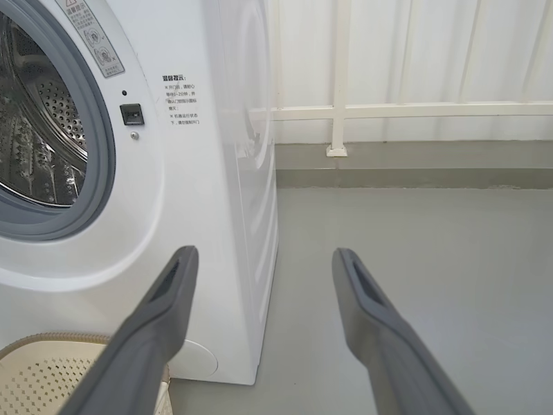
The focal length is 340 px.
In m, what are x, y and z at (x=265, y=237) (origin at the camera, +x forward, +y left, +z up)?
(0.645, 0.021, -0.057)

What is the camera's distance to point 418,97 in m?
1.099

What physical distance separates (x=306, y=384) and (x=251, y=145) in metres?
0.404

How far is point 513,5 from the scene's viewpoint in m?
0.944

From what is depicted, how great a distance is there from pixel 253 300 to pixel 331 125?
0.838 metres

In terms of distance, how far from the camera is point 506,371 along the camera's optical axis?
57.2 centimetres

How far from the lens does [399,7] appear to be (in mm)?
968

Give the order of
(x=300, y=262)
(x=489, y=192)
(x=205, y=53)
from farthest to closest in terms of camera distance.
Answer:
(x=489, y=192), (x=300, y=262), (x=205, y=53)

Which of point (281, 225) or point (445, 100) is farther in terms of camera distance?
point (445, 100)

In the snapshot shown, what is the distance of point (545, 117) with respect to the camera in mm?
1162

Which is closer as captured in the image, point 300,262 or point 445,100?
point 300,262

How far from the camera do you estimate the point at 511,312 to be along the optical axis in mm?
676

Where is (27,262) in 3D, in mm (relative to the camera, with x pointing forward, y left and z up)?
(472, 367, -81)

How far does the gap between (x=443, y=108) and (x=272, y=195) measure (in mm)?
697

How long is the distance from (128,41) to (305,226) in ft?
2.411

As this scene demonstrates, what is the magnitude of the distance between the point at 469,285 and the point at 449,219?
259mm

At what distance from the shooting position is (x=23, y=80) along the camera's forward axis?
0.584m

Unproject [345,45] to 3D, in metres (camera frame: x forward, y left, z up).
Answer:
(0.985, -0.203, 0.473)

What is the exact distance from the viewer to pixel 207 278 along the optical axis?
430mm

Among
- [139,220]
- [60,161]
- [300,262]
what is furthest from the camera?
[300,262]

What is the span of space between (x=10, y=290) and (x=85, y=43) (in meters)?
0.399

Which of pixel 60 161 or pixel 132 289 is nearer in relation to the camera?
pixel 132 289

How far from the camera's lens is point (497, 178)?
1.068 m
